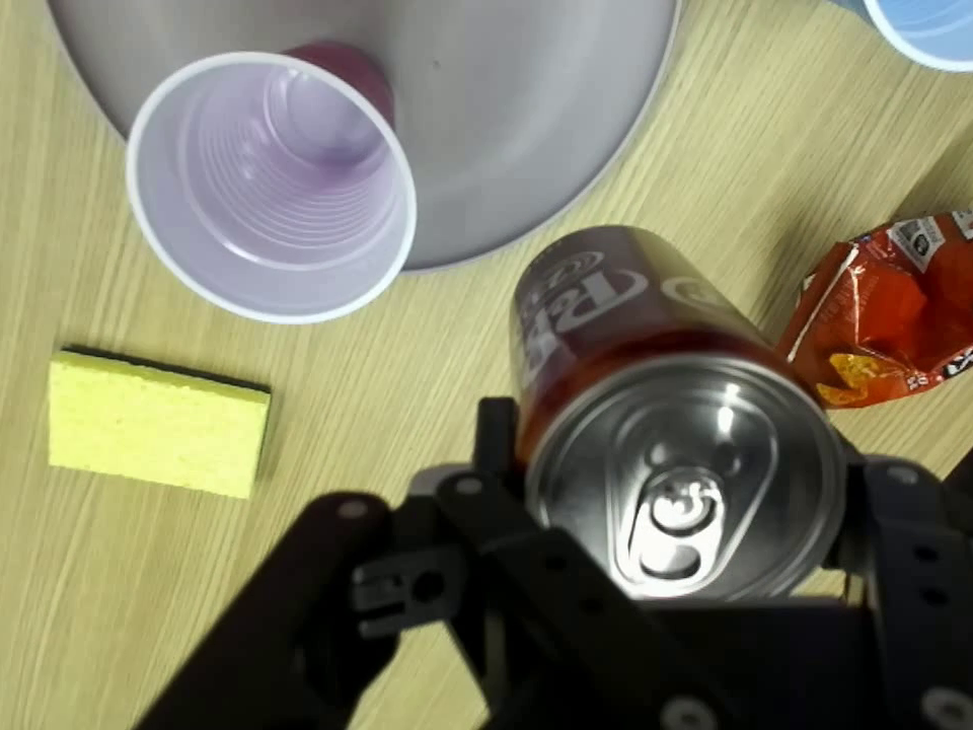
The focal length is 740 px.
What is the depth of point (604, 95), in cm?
34.7
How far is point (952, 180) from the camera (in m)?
0.381
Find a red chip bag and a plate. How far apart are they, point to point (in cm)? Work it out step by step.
Red chip bag: pixel (909, 310), depth ≈ 37.3 cm
Plate: pixel (522, 74), depth ≈ 34.2 cm
Offset across the image ≈ 22.2 cm
Depth offset = 37.3 - 34.2 = 3.1 cm
Total distance = sqrt(offset across the image^2 + depth offset^2) = sqrt(22.2^2 + 3.1^2) = 22.4 cm
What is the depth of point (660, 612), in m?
0.097
